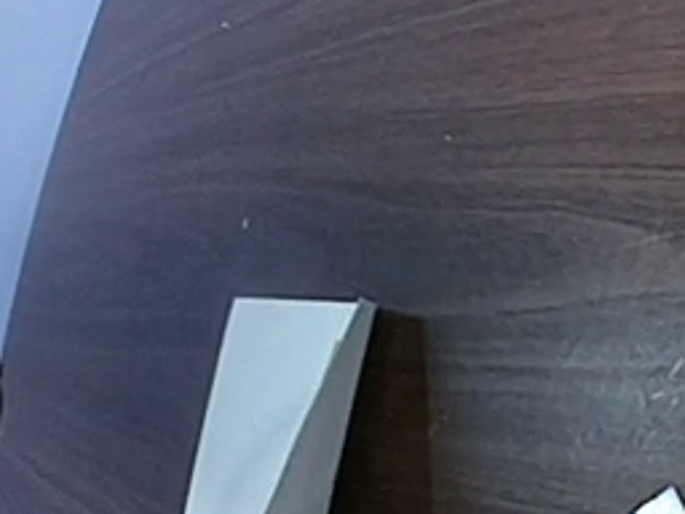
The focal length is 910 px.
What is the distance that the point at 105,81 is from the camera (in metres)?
0.670

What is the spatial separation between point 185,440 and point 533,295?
0.703 ft

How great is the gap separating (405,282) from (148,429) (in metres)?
0.198

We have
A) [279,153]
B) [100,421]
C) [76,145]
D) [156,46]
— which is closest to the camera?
[279,153]

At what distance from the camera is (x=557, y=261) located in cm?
26.9

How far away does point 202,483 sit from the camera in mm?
394

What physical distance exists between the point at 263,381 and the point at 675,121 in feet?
0.649

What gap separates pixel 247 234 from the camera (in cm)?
42.5

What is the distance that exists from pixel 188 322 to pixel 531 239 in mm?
221

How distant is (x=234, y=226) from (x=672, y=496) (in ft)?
0.894

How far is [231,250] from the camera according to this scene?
432 mm

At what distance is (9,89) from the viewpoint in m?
0.765

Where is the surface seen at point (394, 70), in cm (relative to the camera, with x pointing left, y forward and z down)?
(-2.0, 36.8, -7.6)

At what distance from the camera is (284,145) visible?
42.0cm

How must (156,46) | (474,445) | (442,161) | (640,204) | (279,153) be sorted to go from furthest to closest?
(156,46)
(279,153)
(442,161)
(474,445)
(640,204)

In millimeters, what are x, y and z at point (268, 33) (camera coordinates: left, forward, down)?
(41, 472, -118)

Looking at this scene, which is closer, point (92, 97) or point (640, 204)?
point (640, 204)

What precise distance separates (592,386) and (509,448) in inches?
1.36

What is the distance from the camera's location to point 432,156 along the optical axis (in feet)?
1.088

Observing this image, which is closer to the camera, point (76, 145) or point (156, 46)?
point (156, 46)

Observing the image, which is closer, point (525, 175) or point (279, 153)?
point (525, 175)

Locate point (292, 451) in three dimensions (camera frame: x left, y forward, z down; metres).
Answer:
(0.019, 0.322, 0.069)

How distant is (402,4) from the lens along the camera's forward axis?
1.240ft
